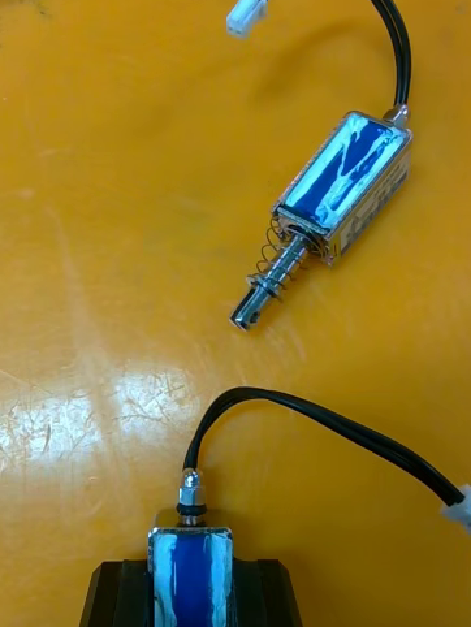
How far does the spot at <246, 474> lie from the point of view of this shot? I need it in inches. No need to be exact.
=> ~4 inches
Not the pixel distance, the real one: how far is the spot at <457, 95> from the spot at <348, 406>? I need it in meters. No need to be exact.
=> ~0.08 meters
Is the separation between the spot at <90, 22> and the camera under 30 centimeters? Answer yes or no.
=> yes
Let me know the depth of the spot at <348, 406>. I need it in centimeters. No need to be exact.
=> ~11 centimeters
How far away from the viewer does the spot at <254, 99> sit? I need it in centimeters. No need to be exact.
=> ~13 centimeters
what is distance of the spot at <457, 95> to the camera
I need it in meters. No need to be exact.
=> ~0.13 meters
